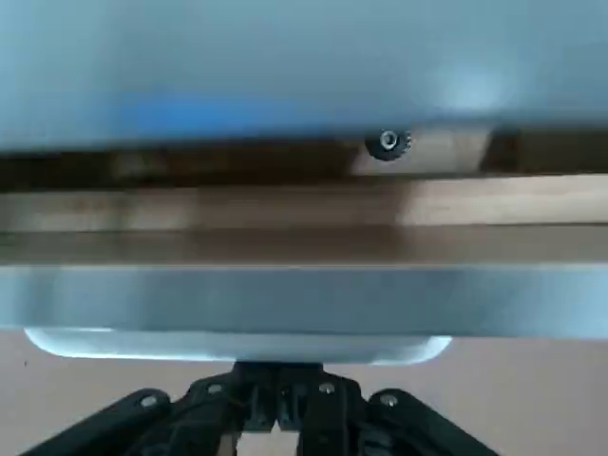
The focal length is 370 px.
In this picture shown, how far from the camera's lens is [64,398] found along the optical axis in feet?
1.533

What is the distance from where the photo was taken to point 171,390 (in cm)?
44.5

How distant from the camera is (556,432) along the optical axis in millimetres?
395

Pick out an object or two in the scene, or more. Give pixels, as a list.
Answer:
- long white handle (228,346)
- light-wood drawer (513,201)

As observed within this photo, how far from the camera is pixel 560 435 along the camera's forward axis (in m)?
0.395

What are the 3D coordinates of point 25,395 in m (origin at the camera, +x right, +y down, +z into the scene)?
(-0.366, 0.213, 0.474)

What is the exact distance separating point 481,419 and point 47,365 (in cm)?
52.6

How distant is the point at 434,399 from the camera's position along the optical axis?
0.406 m

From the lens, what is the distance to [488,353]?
389 mm

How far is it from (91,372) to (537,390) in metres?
0.520

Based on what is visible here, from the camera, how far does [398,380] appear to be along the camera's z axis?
1.334 feet

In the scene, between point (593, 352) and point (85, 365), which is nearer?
point (593, 352)

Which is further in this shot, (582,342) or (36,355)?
(36,355)

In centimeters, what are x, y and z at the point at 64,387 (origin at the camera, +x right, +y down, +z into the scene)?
(-31.0, 19.8, 46.4)

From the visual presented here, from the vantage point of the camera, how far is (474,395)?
15.72 inches

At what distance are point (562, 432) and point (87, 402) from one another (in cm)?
56.0

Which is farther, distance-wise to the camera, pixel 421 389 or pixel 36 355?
pixel 36 355

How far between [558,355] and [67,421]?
0.592 meters
